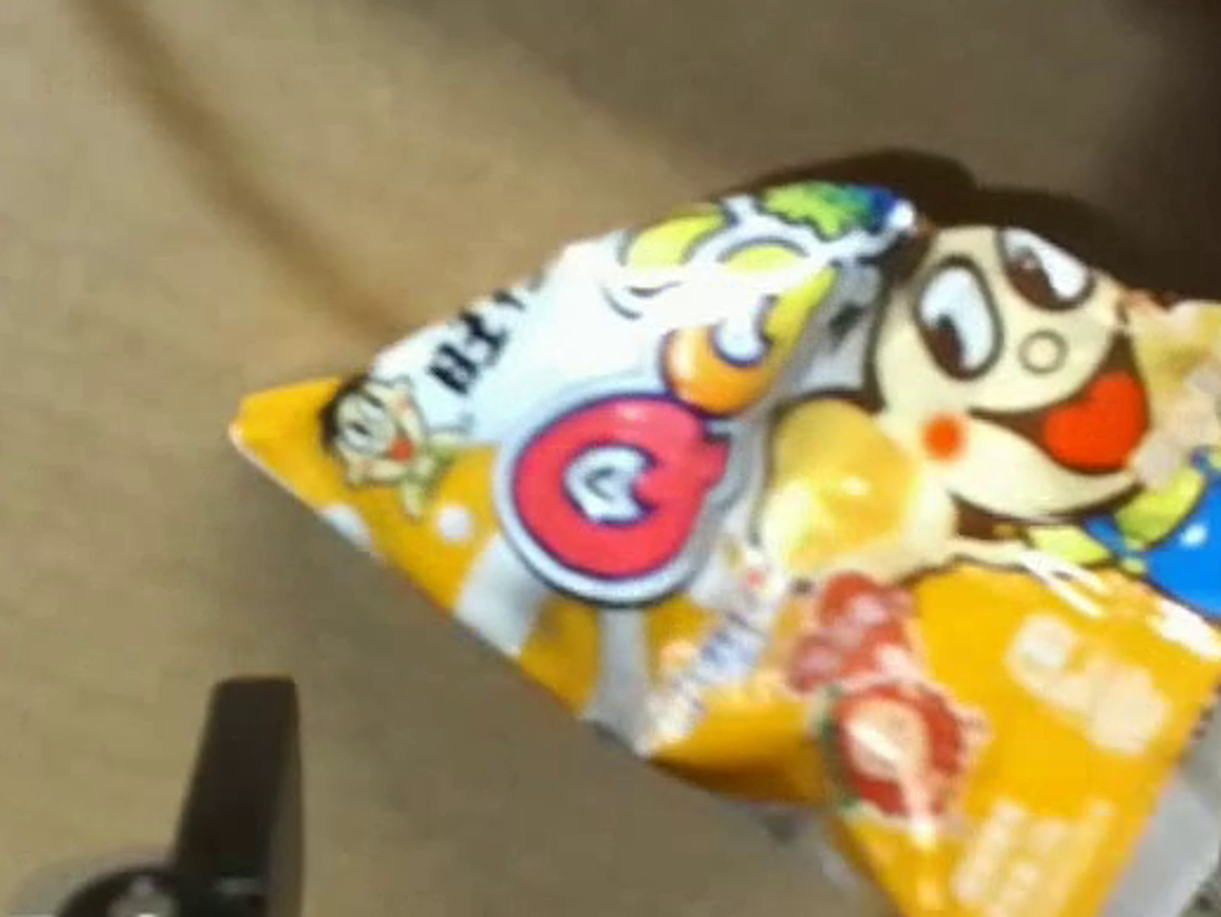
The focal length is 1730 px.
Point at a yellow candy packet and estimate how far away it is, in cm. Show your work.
Location: (837, 479)
Opposite edges: (618, 739), (986, 226)
Span in the image = √((986 - 618)² + (739 - 226)²) = 631 px
Real span ≈ 6.2 cm
Depth = focal length × real span / span in the image = 1730 × 6.2 / 631 = 17.0 cm
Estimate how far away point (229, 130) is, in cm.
19.0
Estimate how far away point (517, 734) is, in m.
0.225
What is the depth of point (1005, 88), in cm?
19.8
